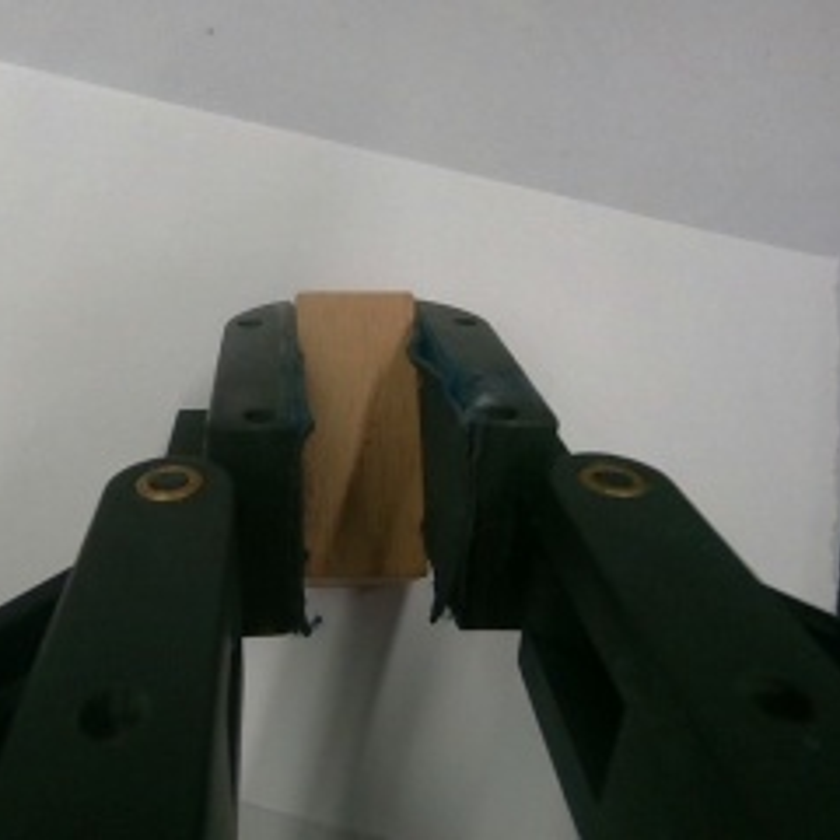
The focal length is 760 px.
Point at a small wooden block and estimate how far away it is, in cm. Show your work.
Position in the image: (362, 428)
Edge pixels: (355, 290), (367, 584)
Span in pixels = √((367 − 355)² + (584 − 290)²) = 294 px
True span ≈ 3.9 cm
Distance = focal length × true span ÷ span in pixels = 760 × 3.9 ÷ 294 = 10.1 cm
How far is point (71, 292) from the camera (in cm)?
12.1
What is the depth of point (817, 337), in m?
0.120
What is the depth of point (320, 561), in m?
0.096
